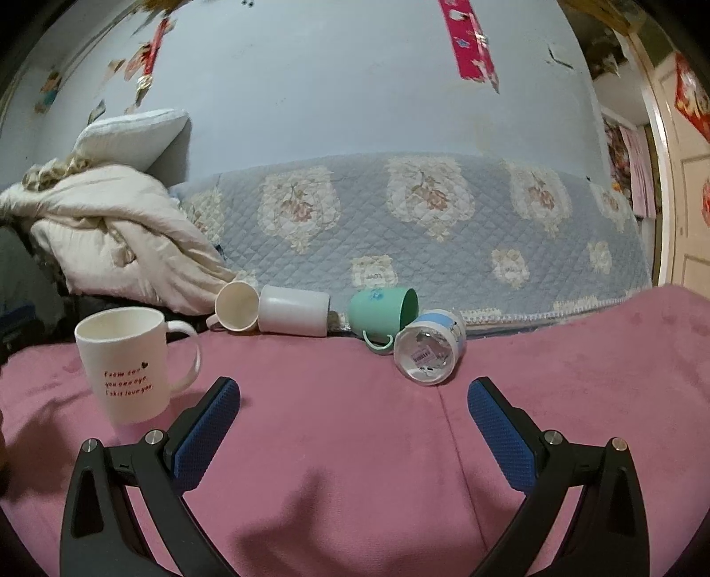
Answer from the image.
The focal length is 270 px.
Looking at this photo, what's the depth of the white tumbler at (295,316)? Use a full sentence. The range from the camera to the white tumbler at (295,316) is 41 centimeters.
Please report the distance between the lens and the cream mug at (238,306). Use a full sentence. The distance between the lens and the cream mug at (238,306) is 43 centimeters.
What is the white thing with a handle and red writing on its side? It's a white mug.
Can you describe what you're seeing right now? I see several mugs and cups on a pink surface between my gripper's fingers and a quilted floral cover, with bedding piled on the left and a pale wall behind.
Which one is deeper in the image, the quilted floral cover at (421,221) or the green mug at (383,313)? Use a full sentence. Of the two, the green mug at (383,313) and the quilted floral cover at (421,221), the farther is the quilted floral cover.
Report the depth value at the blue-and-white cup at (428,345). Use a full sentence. The blue-and-white cup at (428,345) appears at a camera distance of 31 centimeters.
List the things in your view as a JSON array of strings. ["white mug with red writing", "cream mug lying on its side", "white cup lying on its side", "green mug lying on its side", "blue-and-white cup lying on its side", "pink sheet", "quilted floral cover", "pillow", "cream bedding", "wall", "door", "gripper fingers"]
